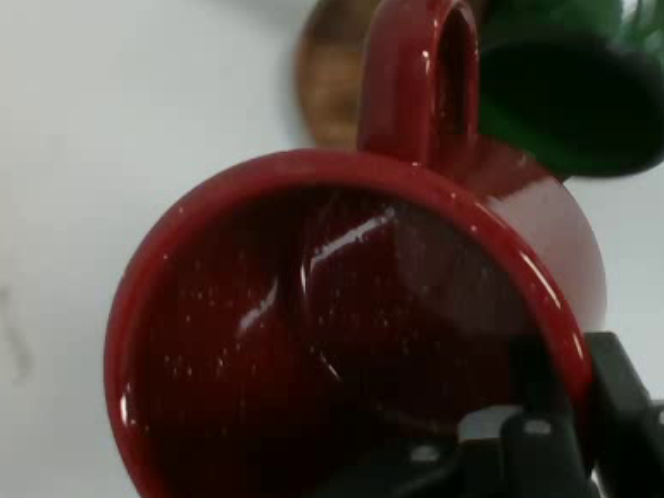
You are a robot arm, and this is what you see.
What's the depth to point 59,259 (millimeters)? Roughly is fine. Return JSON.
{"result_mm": 467}

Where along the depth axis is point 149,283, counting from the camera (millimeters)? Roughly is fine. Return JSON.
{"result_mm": 195}

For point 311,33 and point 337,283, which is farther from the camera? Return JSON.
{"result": "point 311,33"}

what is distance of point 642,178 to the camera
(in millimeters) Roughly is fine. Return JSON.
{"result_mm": 486}

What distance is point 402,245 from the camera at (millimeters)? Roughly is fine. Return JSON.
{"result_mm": 245}

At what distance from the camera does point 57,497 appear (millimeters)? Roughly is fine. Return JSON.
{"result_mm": 435}

